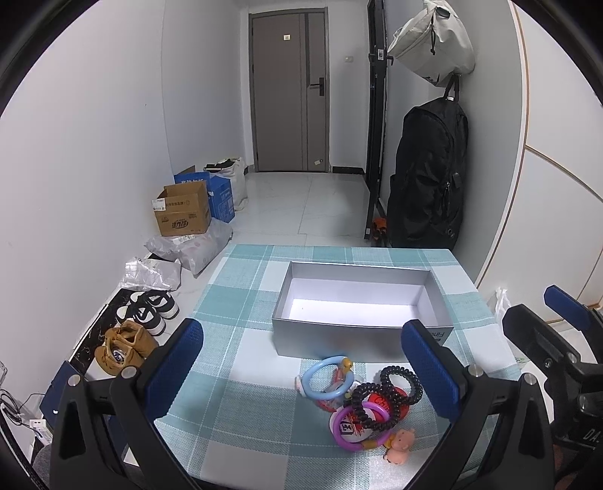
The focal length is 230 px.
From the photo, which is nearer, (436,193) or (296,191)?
(436,193)

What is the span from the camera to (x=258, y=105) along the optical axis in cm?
209.4

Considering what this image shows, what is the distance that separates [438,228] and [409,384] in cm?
41.8

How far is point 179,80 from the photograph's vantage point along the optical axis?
979 mm

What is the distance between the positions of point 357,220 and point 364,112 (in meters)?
1.415

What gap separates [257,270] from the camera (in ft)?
1.217

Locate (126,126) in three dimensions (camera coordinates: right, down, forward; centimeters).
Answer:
(-80.3, -59.6, 70.8)

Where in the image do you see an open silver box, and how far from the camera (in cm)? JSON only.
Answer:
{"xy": [331, 345], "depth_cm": 21.6}

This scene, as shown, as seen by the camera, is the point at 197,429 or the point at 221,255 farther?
the point at 221,255

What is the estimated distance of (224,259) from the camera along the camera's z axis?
393mm

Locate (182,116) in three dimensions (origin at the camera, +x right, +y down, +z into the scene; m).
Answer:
(-0.751, -0.891, 1.138)

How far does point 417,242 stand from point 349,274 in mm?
360

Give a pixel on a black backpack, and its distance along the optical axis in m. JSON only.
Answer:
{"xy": [429, 177], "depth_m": 0.456}

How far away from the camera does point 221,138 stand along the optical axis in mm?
1745

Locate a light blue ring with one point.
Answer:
(325, 381)

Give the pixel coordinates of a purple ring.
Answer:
(361,428)

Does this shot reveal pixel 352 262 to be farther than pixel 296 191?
No

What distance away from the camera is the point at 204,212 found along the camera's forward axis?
1.068 meters

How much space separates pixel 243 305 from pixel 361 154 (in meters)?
2.433

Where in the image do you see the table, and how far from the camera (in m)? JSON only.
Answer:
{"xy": [241, 294], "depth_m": 0.322}

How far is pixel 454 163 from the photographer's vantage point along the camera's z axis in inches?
16.29

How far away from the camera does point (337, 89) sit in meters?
1.911
